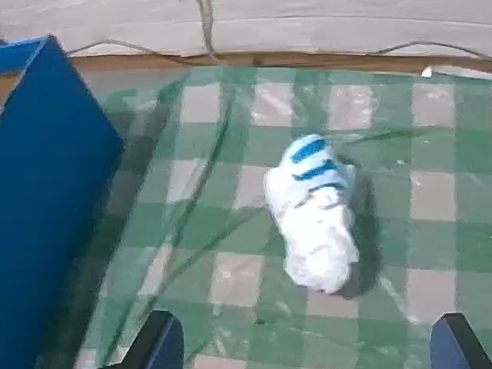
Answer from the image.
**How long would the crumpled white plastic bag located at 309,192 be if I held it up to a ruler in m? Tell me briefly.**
About 0.089 metres.

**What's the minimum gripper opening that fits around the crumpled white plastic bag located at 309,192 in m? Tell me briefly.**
0.045 metres, roughly.

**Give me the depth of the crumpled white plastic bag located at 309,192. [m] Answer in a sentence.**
It's about 0.279 metres away.

